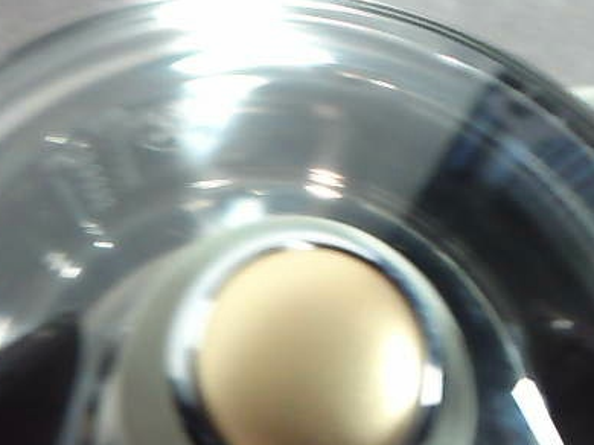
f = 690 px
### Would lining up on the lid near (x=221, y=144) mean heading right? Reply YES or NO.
NO

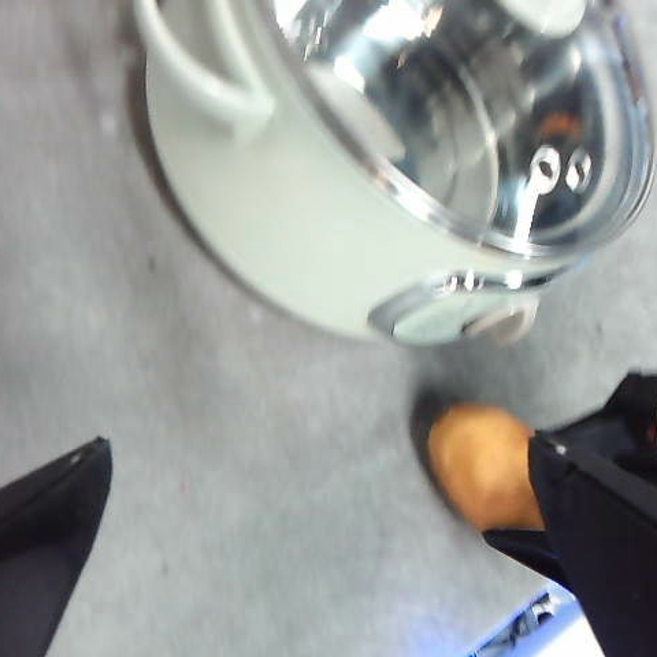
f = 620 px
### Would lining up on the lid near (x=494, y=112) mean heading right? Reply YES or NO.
YES

